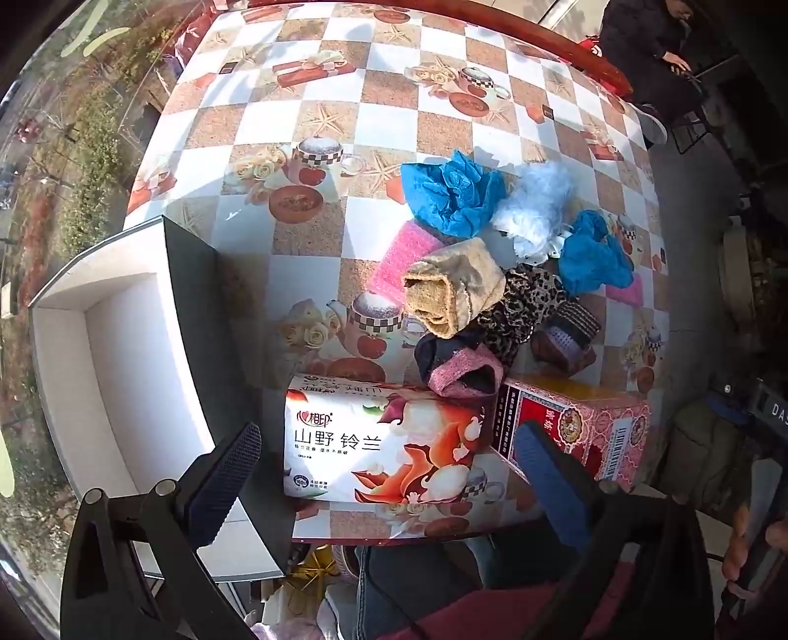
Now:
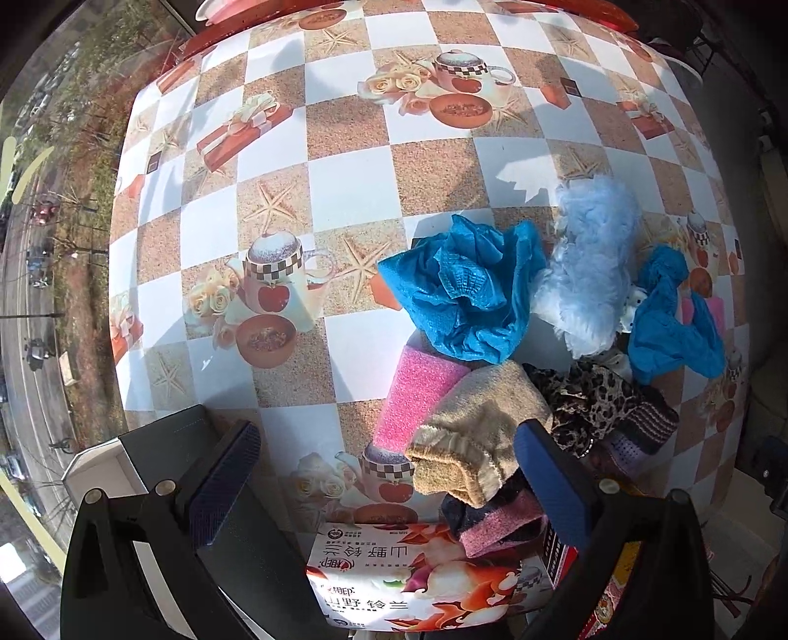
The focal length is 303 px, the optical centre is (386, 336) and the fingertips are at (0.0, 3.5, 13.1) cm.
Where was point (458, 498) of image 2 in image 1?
[433, 333]
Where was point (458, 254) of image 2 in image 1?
[455, 168]
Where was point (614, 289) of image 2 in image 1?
[550, 213]
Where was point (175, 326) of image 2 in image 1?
[211, 184]
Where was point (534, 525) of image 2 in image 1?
[490, 380]
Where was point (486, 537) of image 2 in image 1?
[456, 368]
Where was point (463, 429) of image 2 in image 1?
[445, 268]
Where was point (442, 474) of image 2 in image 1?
[429, 293]
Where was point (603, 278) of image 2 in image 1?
[543, 206]
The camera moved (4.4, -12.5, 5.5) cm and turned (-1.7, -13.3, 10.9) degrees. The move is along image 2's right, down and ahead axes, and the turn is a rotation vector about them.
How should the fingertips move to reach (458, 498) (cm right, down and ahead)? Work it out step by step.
Match in image 1: (433, 333)
Lens distortion: too large to triangulate
Depth by eye ≈ 18.0 cm
Right of the camera ≈ 4.9 cm
Down from the camera ≈ 11.0 cm
From the fingertips = (right, down, depth) − fingertips = (4.9, 11.0, 18.0) − (0.0, 3.5, 13.1) = (4.9, 7.5, 4.9) cm
If I closed now, would that point be between the fingertips? no
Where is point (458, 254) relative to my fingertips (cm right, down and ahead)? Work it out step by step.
Match in image 1: (455, 168)
Lens distortion: too large to triangulate
Depth by eye ≈ 15.7 cm
Right of the camera ≈ 3.9 cm
Down from the camera ≈ -4.4 cm
From the fingertips = (right, down, depth) − fingertips = (3.9, -4.4, 15.7) − (0.0, 3.5, 13.1) = (3.9, -7.9, 2.6) cm
If I closed now, would that point be between the fingertips? no
